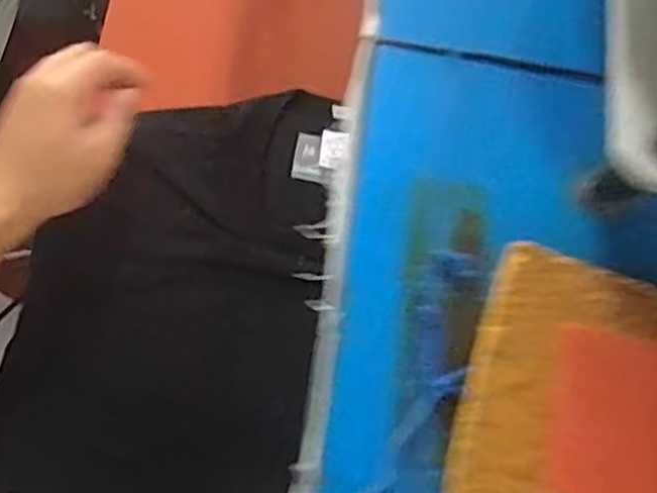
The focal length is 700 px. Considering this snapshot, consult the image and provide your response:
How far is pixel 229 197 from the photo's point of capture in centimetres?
50.4

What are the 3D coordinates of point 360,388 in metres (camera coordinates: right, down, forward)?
(0.013, 0.069, 0.369)

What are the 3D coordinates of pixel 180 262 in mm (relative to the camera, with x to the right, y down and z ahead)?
(-108, 11, 500)

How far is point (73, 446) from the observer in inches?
19.44

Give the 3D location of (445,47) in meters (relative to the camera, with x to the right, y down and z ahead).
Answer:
(0.066, -0.118, 0.427)

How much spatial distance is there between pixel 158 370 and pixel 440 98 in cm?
26.9

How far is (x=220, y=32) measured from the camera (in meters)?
0.546

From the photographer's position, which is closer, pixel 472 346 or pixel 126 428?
pixel 472 346

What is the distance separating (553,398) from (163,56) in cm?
35.4

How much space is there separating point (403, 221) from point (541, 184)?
7.6 centimetres

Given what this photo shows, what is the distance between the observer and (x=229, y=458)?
50.7 cm

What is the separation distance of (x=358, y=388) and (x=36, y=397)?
0.248 metres

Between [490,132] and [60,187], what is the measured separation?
247 millimetres

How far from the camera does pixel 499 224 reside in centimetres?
39.5

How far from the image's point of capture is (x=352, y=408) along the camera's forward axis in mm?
367

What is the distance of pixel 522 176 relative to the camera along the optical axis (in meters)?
0.406

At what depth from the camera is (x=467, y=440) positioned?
0.360m

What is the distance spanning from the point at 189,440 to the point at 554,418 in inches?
9.99

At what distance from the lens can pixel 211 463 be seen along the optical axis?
19.94 inches
